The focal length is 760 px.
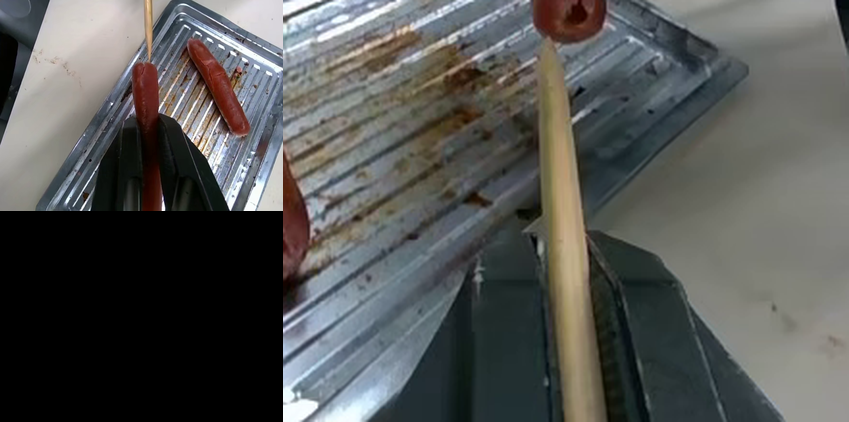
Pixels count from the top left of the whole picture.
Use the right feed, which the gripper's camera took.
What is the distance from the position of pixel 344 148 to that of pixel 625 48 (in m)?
0.123

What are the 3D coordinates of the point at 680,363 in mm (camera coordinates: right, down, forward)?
(10, 14, 71)

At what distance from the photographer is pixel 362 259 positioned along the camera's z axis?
0.168 meters

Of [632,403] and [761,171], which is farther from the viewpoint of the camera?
[761,171]

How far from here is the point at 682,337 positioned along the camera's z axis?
0.245 feet

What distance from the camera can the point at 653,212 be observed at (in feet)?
0.703

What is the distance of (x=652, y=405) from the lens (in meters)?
0.066

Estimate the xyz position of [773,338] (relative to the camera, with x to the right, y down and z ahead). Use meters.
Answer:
(0.049, 0.031, 0.188)

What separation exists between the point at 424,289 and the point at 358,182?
0.038 metres

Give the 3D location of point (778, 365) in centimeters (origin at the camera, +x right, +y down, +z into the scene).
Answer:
(4.9, 3.6, 18.2)

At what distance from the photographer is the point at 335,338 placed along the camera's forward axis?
0.492 feet

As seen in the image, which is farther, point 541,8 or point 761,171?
point 761,171

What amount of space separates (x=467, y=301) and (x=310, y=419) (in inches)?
2.81

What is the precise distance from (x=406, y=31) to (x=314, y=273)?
0.114m

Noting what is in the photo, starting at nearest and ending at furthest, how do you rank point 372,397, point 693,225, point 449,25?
point 372,397 < point 693,225 < point 449,25

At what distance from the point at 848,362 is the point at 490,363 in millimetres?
143

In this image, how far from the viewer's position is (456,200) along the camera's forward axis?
0.630ft

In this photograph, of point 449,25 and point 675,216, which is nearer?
point 675,216

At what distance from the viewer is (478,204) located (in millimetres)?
193

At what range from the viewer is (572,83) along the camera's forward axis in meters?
0.253

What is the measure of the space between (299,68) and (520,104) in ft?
0.219

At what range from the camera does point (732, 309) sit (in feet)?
0.632

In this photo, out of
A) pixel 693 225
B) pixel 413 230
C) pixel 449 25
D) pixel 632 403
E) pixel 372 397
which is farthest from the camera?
pixel 449 25
